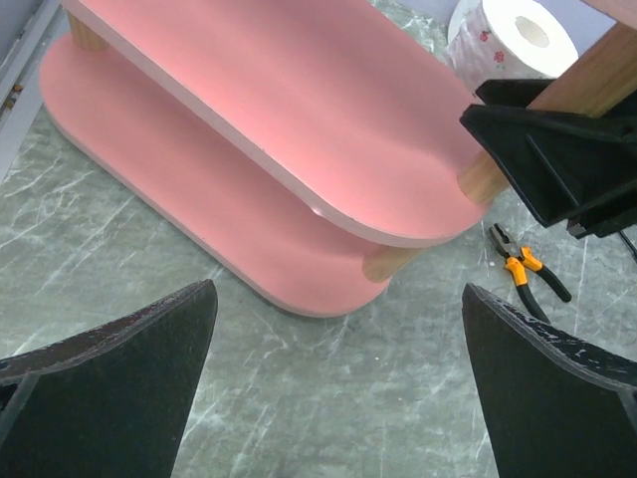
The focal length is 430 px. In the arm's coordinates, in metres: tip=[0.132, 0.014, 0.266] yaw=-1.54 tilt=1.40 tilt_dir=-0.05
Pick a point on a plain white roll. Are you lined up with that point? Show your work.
Plain white roll: pixel (511, 44)
Spot straight below the gripper: (222, 395)
Gap right in the picture ≈ 0.164 m
Gap up in the picture ≈ 0.264 m
Picture right, in the arm's axes = (cos(yaw), sin(yaw)) = (cos(-1.54), sin(-1.54)) = (0.031, -1.000)
Picture up, in the arm's axes = (-sin(yaw), cos(yaw)) = (1.000, 0.031)
Move = gap right × picture right + gap up × picture up = 0.164 × (0.031, -1.000) + 0.264 × (1.000, 0.031) = (0.269, -0.156) m
Goal = tip + move = (0.132, 0.014) + (0.269, -0.156) = (0.401, -0.142) m
Distance to move = √(0.269² + (-0.156)²) = 0.311 m
Lined up (within 0.02 m)? 0.311 ≥ 0.02, so no
